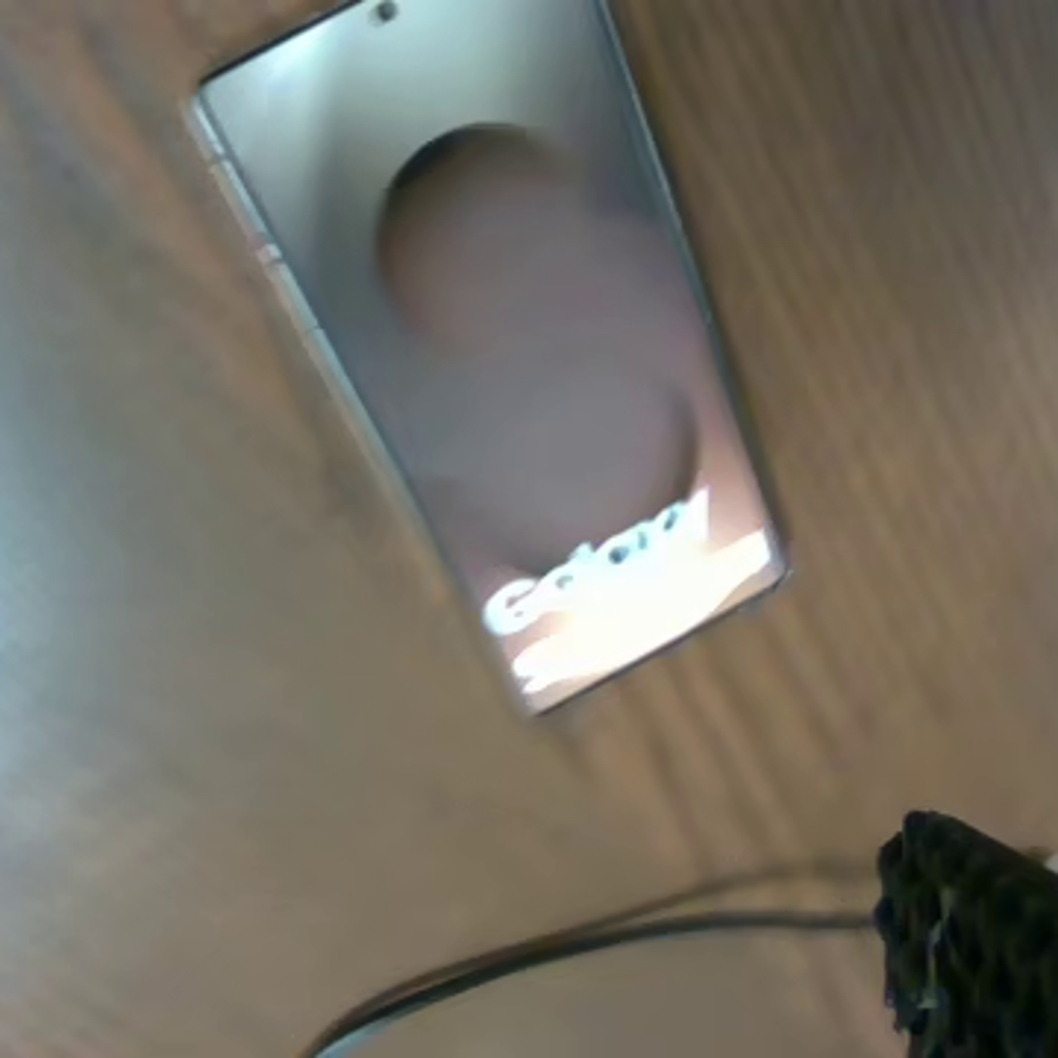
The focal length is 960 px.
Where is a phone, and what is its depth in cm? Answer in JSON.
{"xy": [427, 142], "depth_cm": 18.7}
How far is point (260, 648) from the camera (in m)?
0.22
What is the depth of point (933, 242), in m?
0.23
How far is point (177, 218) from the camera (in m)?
0.18
